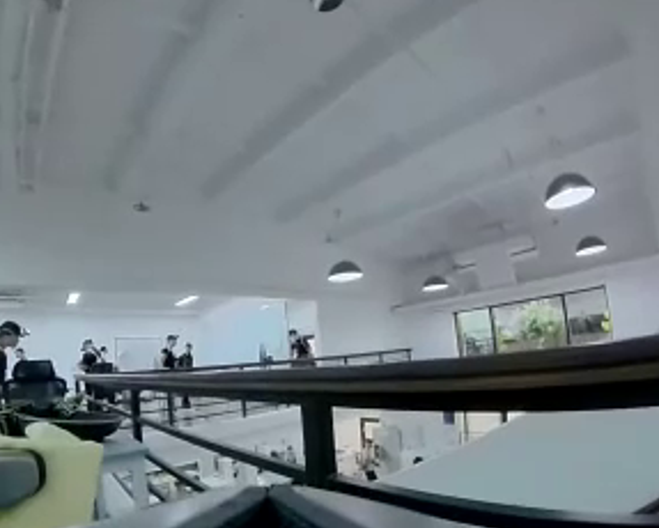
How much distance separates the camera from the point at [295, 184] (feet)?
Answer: 16.7
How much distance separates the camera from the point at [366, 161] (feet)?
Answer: 15.8
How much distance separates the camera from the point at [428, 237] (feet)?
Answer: 21.9
